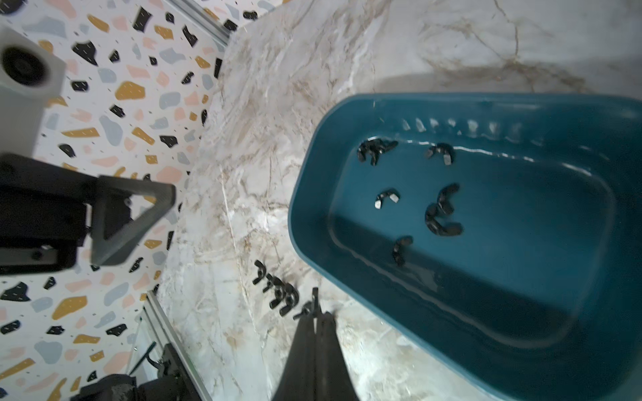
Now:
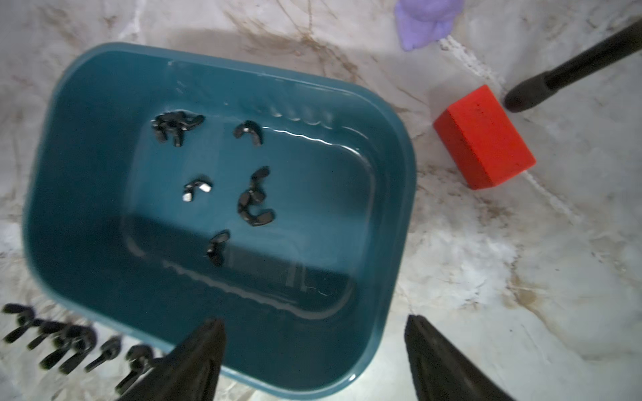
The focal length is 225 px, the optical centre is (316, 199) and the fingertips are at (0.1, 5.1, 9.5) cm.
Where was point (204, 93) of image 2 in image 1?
[401, 123]
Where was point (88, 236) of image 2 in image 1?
[312, 223]
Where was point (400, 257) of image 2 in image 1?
out of view
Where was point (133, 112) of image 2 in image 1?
[346, 141]
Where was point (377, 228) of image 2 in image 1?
[618, 263]
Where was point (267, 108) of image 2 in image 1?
[464, 130]
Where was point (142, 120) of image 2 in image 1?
[351, 146]
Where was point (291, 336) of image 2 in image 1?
[483, 352]
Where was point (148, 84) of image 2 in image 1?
[363, 120]
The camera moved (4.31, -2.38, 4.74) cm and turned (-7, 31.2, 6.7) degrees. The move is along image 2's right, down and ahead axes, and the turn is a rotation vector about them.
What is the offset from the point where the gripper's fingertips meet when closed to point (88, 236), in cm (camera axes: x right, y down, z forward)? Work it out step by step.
Same point in image 1: (312, 223)
Lens distortion: small
Corrected for the turn = (312, 223) rotated by (7, -31.2, -6.7) degrees = (177, 205)
Parallax in x = 177 - 88 = 89 px
Pixels from centre = 177 - 316 = -139 px
Depth = (focal length × move right - pixels from centre × move ahead) / parallax = (225 × 4.31 - (-139) × 4.74) / 89 = (969.75 - (-658.86)) / 89 = 1628.61 / 89 = 18.3 cm
Right of the camera ≈ -18.6 cm
Down from the camera ≈ 2.8 cm
Offset = (right, down, depth) - fingertips = (-18.6, 2.8, 18.3) - (0.1, 5.1, 9.5) = (-18.7, -2.3, 8.8) cm
If I closed now, would that point be between the fingertips? no
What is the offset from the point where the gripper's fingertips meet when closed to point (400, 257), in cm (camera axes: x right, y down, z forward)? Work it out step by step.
Same point in image 1: out of view, so can't triangulate
Estimated depth ≈ 11.6 cm
Right of the camera ≈ 4.3 cm
Down from the camera ≈ 2.8 cm
Offset = (right, down, depth) - fingertips = (4.3, 2.8, 11.6) - (0.1, 5.1, 9.5) = (4.2, -2.3, 2.1) cm
If I closed now, would that point be between the fingertips? no
